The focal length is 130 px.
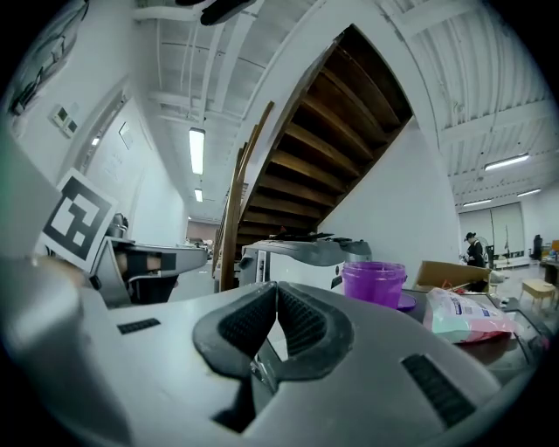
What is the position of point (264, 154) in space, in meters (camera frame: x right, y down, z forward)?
(-0.132, -0.584, 1.112)

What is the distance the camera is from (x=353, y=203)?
63.14 inches

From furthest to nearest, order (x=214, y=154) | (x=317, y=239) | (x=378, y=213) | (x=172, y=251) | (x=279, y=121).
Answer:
1. (x=214, y=154)
2. (x=378, y=213)
3. (x=279, y=121)
4. (x=317, y=239)
5. (x=172, y=251)

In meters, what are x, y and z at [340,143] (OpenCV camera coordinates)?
(0.635, -0.783, 1.189)

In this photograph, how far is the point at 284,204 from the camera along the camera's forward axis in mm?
1679

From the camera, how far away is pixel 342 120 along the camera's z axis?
1.03m

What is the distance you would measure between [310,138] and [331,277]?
1.12m

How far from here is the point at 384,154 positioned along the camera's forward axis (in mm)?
1256

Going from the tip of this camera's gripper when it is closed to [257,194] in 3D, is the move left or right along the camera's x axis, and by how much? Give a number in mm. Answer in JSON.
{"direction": "left", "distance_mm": 244}

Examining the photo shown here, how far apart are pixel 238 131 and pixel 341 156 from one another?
1.43 m

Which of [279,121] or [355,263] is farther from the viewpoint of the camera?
[279,121]

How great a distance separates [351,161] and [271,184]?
1.01 m

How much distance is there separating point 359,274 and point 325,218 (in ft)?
5.87

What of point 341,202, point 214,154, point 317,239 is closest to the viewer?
point 317,239

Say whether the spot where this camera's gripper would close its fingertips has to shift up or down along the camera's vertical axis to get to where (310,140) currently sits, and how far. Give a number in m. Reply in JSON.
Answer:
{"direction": "up", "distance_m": 0.754}

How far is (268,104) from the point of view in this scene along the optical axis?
103.9 centimetres

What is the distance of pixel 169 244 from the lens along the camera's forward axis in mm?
2802

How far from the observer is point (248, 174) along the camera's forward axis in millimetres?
1831

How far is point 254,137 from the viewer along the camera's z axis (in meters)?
1.28

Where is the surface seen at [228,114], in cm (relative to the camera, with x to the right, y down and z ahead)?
(-55.5, -114.6, 117.5)

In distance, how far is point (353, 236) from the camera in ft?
5.16

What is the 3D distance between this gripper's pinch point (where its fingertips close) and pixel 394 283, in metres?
0.28

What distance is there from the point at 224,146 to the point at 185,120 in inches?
34.26

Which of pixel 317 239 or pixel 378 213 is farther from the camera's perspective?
pixel 378 213

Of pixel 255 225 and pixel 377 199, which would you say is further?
pixel 255 225

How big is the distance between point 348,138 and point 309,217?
120.8 centimetres

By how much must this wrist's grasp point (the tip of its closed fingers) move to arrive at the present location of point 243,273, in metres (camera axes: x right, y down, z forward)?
(-0.245, 0.333, 0.768)
